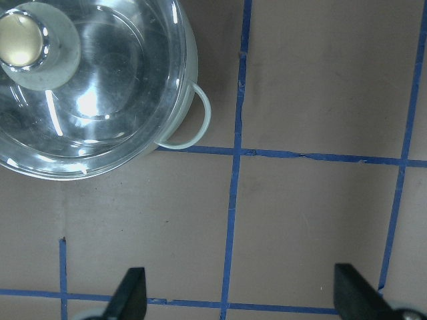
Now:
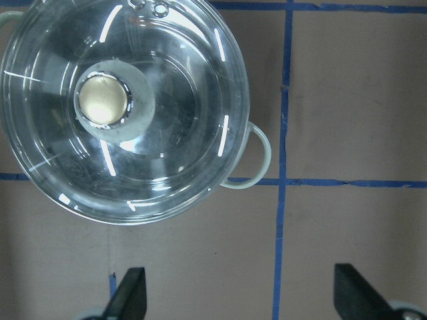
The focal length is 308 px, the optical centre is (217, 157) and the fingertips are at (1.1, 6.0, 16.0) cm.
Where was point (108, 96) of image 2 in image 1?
[23, 37]
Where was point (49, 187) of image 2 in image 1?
out of view
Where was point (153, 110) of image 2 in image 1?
[77, 57]
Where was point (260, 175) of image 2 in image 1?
[199, 136]
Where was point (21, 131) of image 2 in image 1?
out of view
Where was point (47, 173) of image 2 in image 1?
out of view
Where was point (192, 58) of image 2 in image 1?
[138, 13]
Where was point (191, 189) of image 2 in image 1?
[127, 146]
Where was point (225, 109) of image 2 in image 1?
[165, 65]
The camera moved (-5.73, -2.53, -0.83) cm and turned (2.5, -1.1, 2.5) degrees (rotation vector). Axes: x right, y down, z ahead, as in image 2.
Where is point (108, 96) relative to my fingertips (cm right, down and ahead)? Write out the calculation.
In image 1: (23, 37)
Lens distortion: small
Without the rotation = (23, 37) rotated by (-2.5, 1.1, -2.5) degrees = (29, 62)
Disparity in x = 29 - 108 = -79 px
Pixels from centre = 29 - 217 = -188 px
Depth = (focal length * move right - pixels from centre * move ahead) / disparity = (308 * (-5.73) - (-188) * (-0.83)) / (-79) = (-1764.84 - 156.04) / (-79) = -1920.88 / (-79) = 24.3 cm
Right of the camera = (x - centre x) * depth / focal length = (108 - 217) * 24.3 / 308 = -8.6 cm
Down from the camera = (y - centre y) * depth / focal length = (96 - 157) * 24.3 / 308 = -4.8 cm
From the fingertips = (right, down, depth) - fingertips = (-8.6, -4.8, 24.3) - (1.1, 6.0, 16.0) = (-9.7, -10.8, 8.3) cm
If I closed now, would that point be between the fingertips? no
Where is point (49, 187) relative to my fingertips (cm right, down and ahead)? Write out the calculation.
In image 1: out of view, so can't triangulate
Estimated depth ≈ 31.4 cm
Right of the camera = (x - centre x) * depth / focal length = (49 - 217) * 31.4 / 308 = -17.1 cm
Down from the camera = (y - centre y) * depth / focal length = (187 - 157) * 31.4 / 308 = 3.1 cm
From the fingertips = (right, down, depth) - fingertips = (-17.1, 3.1, 31.4) - (1.1, 6.0, 16.0) = (-18.2, -2.9, 15.4) cm
If I closed now, would that point be between the fingertips? no
